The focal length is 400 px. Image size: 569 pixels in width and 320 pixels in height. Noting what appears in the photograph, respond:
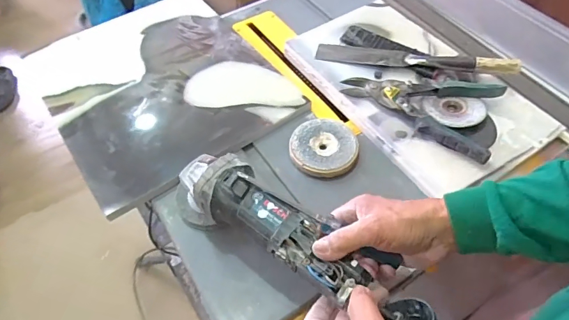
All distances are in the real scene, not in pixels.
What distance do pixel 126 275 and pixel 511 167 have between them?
1285 mm

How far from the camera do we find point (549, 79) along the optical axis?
0.680m

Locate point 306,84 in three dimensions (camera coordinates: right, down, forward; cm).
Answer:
(4.0, -13.5, 71.4)

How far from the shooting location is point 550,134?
58.8cm

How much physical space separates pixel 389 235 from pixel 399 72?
0.360 meters

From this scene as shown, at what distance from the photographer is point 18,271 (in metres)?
1.466

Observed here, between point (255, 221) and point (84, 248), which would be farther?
point (84, 248)

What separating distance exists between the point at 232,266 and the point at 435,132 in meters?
0.340

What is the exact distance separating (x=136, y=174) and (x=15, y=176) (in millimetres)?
1428

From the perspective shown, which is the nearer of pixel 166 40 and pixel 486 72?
pixel 486 72

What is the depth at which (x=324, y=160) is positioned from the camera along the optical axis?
577 millimetres

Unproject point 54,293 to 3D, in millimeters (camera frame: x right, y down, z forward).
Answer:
(-774, 450, 1347)

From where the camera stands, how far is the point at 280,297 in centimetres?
49.0

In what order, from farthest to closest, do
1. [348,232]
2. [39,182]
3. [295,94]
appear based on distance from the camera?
[39,182]
[295,94]
[348,232]

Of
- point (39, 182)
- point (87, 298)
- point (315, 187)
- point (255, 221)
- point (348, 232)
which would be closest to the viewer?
point (348, 232)

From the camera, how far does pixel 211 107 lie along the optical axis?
2.140 ft

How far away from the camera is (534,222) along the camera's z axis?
0.366 m

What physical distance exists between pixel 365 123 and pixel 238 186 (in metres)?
0.254

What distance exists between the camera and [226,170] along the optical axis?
469 millimetres

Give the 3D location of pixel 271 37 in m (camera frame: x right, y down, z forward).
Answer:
(-0.026, -0.241, 0.791)

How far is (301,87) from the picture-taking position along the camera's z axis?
691 mm

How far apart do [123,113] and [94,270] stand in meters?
0.973

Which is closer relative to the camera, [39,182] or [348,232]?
[348,232]
